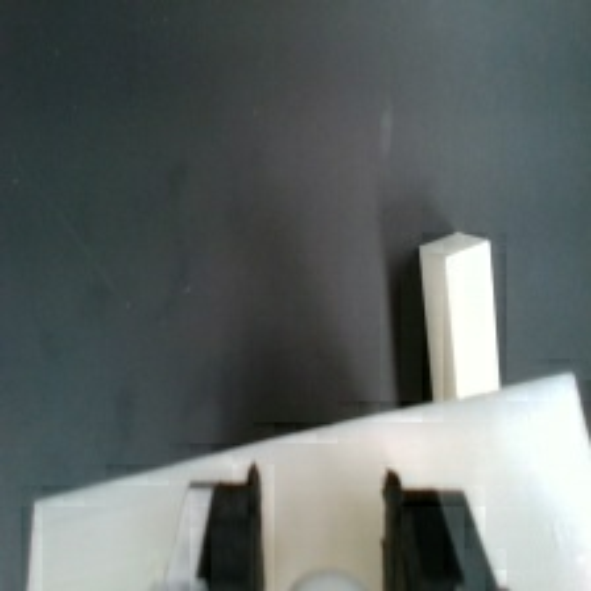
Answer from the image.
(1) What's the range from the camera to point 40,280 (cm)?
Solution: 19.6
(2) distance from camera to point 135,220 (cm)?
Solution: 19.8
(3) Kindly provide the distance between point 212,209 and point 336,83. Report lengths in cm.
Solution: 6.9
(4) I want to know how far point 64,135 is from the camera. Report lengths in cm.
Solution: 19.2
